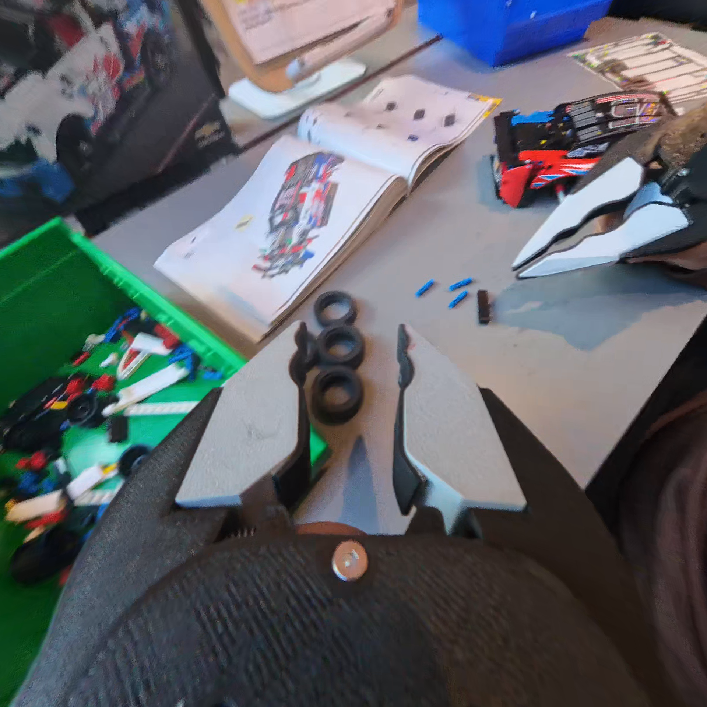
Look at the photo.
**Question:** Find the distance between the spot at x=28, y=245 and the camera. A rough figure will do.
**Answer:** 24 cm

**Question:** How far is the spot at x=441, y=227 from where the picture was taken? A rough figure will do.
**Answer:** 35 cm

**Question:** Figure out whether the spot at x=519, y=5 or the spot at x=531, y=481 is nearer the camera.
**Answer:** The spot at x=531, y=481

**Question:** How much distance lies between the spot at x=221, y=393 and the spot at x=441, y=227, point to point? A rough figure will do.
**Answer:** 34 cm

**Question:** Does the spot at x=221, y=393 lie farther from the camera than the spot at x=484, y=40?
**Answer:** No

